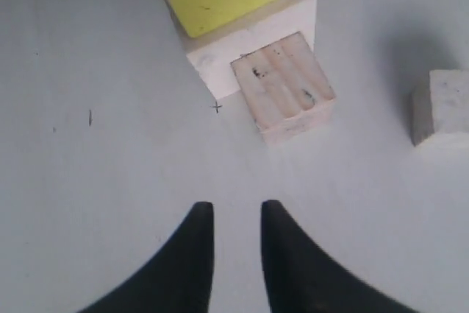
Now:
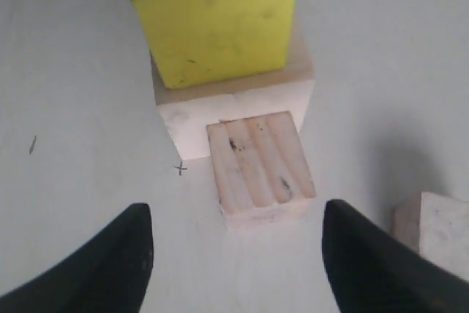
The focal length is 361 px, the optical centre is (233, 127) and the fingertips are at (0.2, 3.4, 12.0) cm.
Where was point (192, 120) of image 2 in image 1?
[218, 60]
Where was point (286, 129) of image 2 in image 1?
[299, 48]
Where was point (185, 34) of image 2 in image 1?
out of view
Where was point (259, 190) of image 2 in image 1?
[286, 104]
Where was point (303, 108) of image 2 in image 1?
[311, 25]
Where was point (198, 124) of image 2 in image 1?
[223, 63]
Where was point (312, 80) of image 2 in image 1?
out of view
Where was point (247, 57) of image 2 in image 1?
out of view
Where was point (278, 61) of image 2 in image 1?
out of view
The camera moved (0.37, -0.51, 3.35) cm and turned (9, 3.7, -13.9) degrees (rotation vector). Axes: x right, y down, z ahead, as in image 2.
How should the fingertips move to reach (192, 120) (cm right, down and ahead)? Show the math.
In image 1: (218, 60)
Lens distortion: small, but there's too little parallax to triangulate reliably
Estimated depth ~ 19.5 cm
Right of the camera = (x - centre x) * depth / focal length = (192 - 233) * 19.5 / 361 = -2.2 cm
Down from the camera = (y - centre y) * depth / focal length = (120 - 127) * 19.5 / 361 = -0.4 cm
Offset = (right, down, depth) - fingertips = (-2.2, -0.4, 19.5) - (0.2, 3.4, 12.0) = (-2.4, -3.8, 7.5) cm
Would the fingertips close on that exact spot? no
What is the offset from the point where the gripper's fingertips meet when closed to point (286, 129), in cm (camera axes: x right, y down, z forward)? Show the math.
In image 1: (299, 48)
Lens distortion: small
With the camera's turn undone = (299, 48) rotated by (-9, -3.7, 13.9) degrees = (284, 121)
Disparity in y = 121 - 129 = -8 px, too small to triangulate
Estimated depth ~ 19.9 cm
Right of the camera = (x - centre x) * depth / focal length = (286 - 233) * 19.9 / 361 = 2.9 cm
Down from the camera = (y - centre y) * depth / focal length = (129 - 127) * 19.9 / 361 = 0.1 cm
Offset = (right, down, depth) - fingertips = (2.9, 0.1, 19.9) - (0.2, 3.4, 12.0) = (2.7, -3.3, 7.9) cm
Would the fingertips close on that exact spot? no
